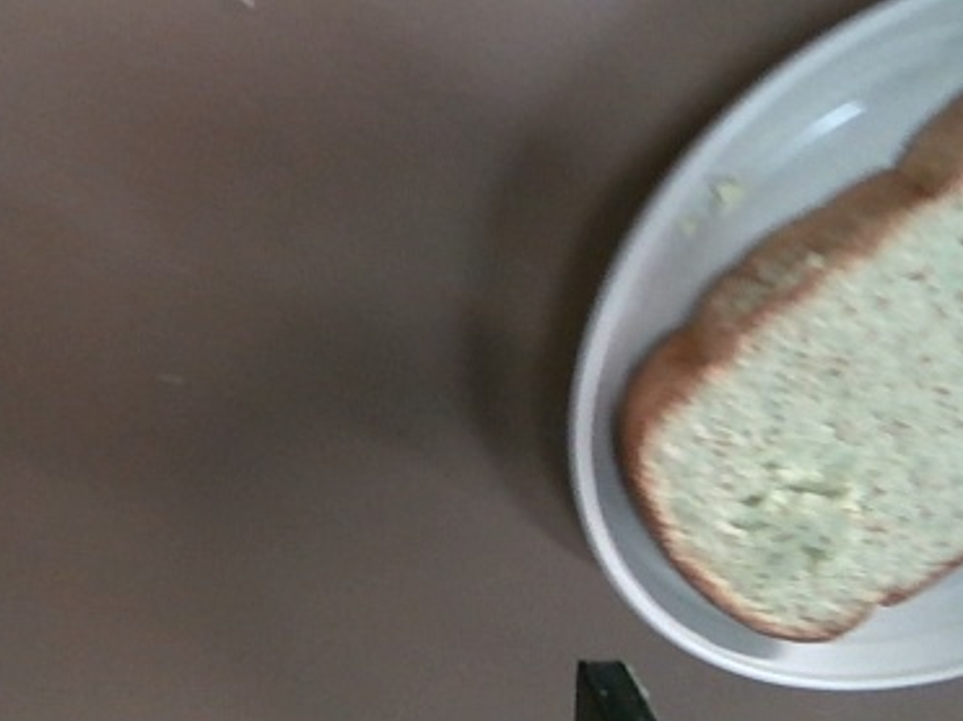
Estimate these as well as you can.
Operator: The plate at pixel (831, 115) is on the left or the right of the end effector?
Robot: right
Operator: Operator question: is the toast slice on the right of the gripper?
Robot: yes
Operator: Based on the hand-eye camera, up or down to aim at the plate at pixel (831, 115)?
Robot: up
Operator: Compute the distance along the gripper's forward axis from the finger tips to the plate at pixel (831, 115).
Robot: 70mm
